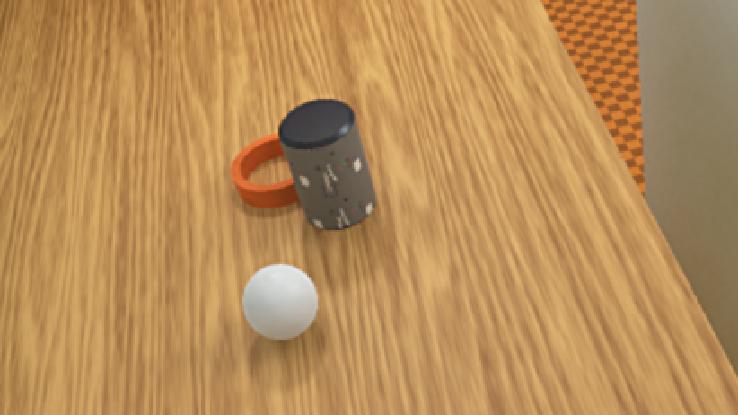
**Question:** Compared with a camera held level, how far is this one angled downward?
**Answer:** 40°

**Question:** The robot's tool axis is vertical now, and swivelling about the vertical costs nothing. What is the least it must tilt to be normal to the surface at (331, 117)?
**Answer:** 0°

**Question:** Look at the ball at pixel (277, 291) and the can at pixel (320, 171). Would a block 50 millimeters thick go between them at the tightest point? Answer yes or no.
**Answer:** yes

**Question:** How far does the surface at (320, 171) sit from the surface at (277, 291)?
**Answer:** 140 millimeters

